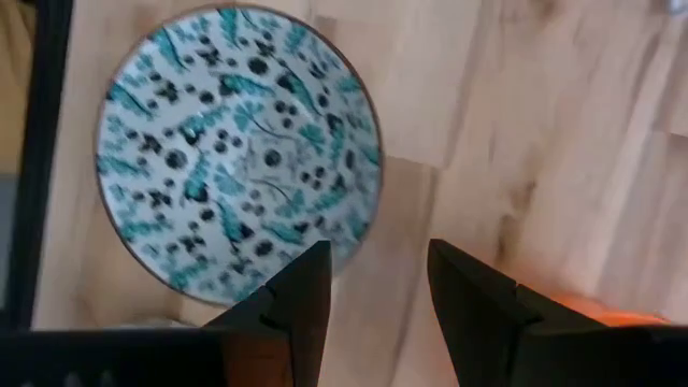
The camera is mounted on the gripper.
Depth reading at the point at column 633, row 77? (Unit: centimeters)
17.0
how far away is the point at column 98, row 100 from the camera in this shot
(Unit: centimeters)
20.4
What's the camera's distance to the point at column 429, row 38? (Unit: centimeters)
18.0
